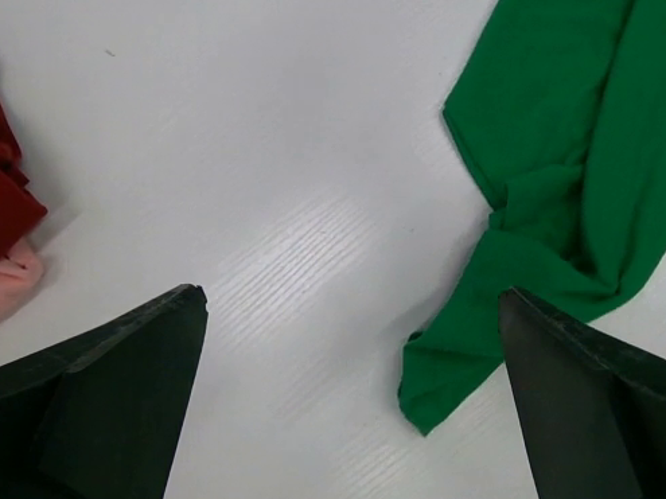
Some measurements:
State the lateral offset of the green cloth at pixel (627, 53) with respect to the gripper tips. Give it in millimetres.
165 millimetres to the right
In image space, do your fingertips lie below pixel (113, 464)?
no
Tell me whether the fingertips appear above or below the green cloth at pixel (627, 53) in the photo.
below
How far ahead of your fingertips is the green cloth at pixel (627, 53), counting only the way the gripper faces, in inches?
approximately 8.3 inches
